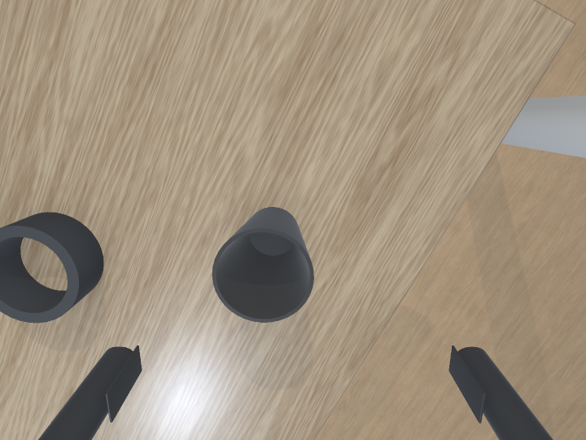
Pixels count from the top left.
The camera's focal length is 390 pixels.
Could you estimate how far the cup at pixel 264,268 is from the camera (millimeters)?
376
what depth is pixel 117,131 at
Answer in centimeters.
38
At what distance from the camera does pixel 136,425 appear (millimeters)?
468
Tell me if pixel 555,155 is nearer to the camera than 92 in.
Yes
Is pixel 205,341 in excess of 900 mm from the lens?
No
